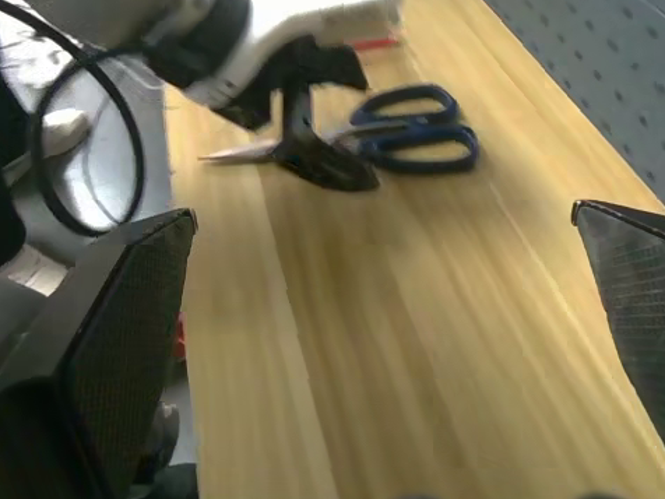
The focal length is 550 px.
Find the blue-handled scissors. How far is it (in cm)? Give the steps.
Position in the image: (376, 134)
Opposite edges: (338, 129), (471, 129)
Size in the image = 471 - 338 = 133 px
True size ≈ 9.3 cm
Depth = focal length * true size / size in the image = 550 * 9.3 / 133 = 38.5 cm
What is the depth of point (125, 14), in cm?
24.5
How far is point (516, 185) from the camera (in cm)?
34.9
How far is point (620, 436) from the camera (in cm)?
24.7
